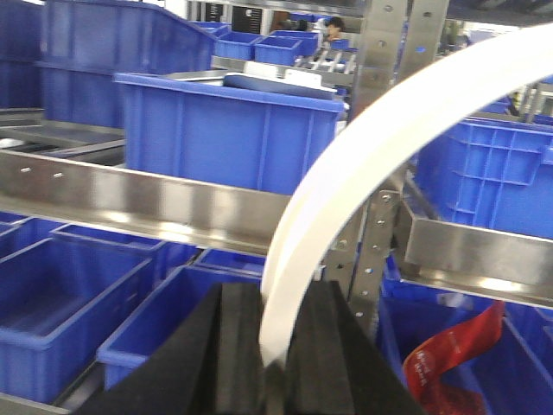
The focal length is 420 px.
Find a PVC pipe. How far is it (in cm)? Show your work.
Position in the image: (346, 156)
Opposite edges: (262, 299), (512, 32)
Size in pixels = sqrt((512 - 262)**2 + (299 - 32)**2) = 366 px
Actual size ~ 7.7 cm
Distance from the camera = focal length * actual size / size in pixels = 420 * 7.7 / 366 = 8.8 cm
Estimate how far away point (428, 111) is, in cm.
8.1
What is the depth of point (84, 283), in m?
1.26
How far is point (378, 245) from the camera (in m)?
0.69
